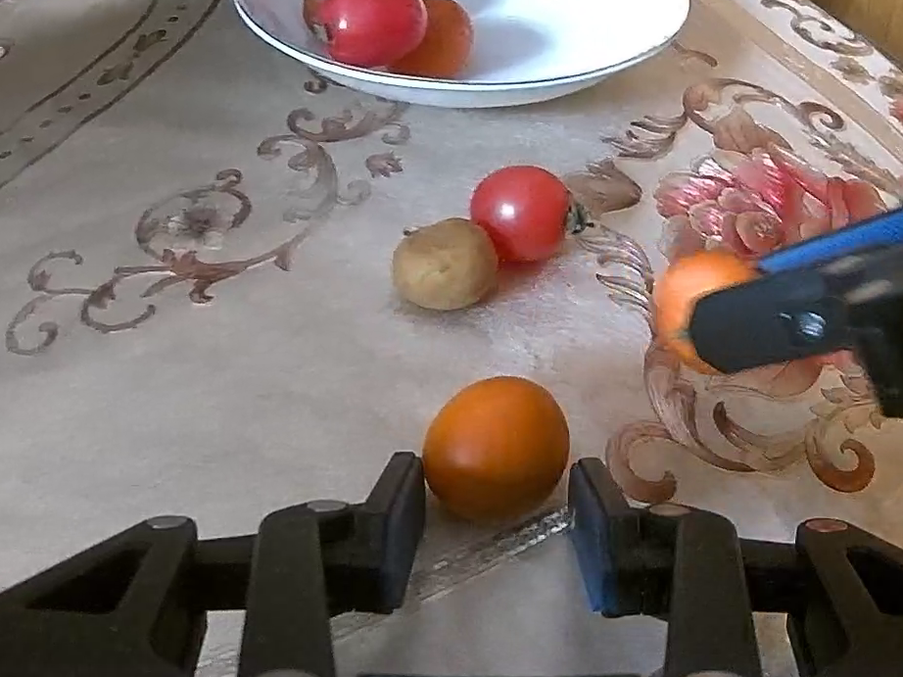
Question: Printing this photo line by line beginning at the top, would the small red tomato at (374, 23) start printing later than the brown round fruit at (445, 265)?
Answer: no

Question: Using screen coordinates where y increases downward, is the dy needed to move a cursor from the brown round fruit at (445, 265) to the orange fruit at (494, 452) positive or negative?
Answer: positive

